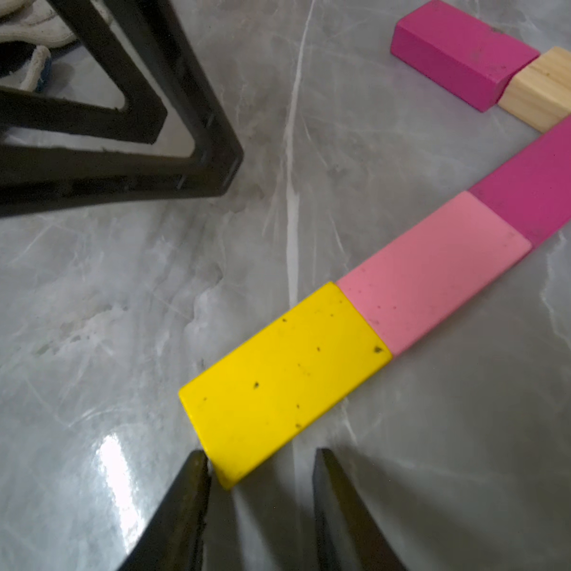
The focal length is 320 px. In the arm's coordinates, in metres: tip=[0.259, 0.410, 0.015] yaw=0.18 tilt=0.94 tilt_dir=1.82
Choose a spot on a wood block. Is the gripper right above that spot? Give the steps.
Wood block: pixel (266, 391)
Where the gripper would land: (263, 467)
Gap right in the picture ≈ 0.001 m
Gap up in the picture ≈ 0.019 m
Picture right, in the arm's axes = (cos(yaw), sin(yaw)) = (cos(0.18), sin(0.18)) = (0.984, 0.179)
Picture up, in the arm's axes = (-sin(yaw), cos(yaw)) = (-0.179, 0.984)
Move = gap right × picture right + gap up × picture up = 0.001 × (0.984, 0.179) + 0.019 × (-0.179, 0.984) = (-0.002, 0.019) m
Target = tip + move = (0.259, 0.410) + (-0.002, 0.019) = (0.257, 0.429) m
Distance to move = √((-0.002)² + 0.019²) = 0.019 m
Lined up (within 0.02 m)? 0.019 < 0.02, so yes
